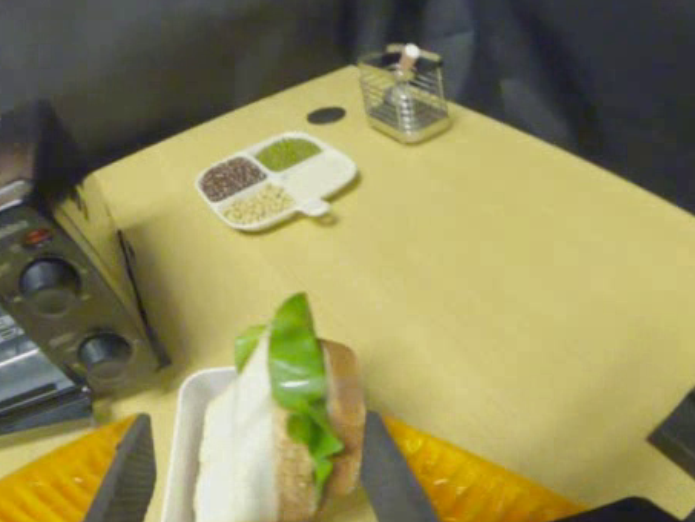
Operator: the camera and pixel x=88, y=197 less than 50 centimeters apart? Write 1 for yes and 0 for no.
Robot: 1
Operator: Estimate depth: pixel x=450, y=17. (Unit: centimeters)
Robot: 83.9 centimeters
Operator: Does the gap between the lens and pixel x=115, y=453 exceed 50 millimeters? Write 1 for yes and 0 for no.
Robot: 1
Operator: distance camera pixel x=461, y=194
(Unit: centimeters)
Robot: 45.9 centimeters
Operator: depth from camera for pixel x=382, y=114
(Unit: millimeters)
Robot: 549 millimeters
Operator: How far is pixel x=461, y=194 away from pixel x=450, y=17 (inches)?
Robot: 23.6 inches
